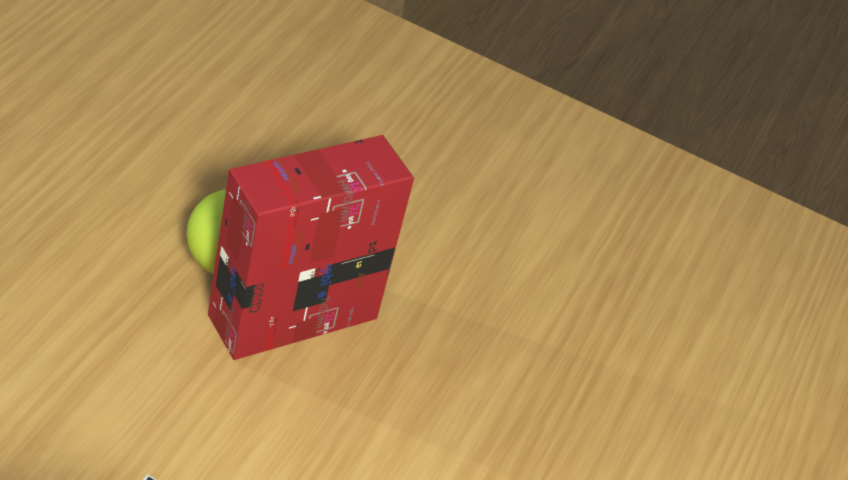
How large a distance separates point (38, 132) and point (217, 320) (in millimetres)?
147

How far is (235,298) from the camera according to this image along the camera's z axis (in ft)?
2.080

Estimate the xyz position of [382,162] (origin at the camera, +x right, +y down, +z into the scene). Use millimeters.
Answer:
(-17, -32, 627)

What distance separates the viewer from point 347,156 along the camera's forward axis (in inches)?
24.61

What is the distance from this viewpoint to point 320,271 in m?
0.639

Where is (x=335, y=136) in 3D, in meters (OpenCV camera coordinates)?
(-0.045, -0.053, 0.769)

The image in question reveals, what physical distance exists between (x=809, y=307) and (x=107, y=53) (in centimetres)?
37.8

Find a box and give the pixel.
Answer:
(307, 244)

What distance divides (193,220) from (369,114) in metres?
0.150

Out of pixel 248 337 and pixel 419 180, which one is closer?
pixel 248 337

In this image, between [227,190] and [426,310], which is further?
[426,310]

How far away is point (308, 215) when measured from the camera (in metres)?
0.608

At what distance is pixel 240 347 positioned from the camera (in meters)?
0.649

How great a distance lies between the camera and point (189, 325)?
2.176ft

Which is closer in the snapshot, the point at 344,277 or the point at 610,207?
the point at 344,277

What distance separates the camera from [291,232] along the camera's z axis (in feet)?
2.001

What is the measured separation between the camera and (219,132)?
2.475ft

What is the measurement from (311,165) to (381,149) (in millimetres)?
33
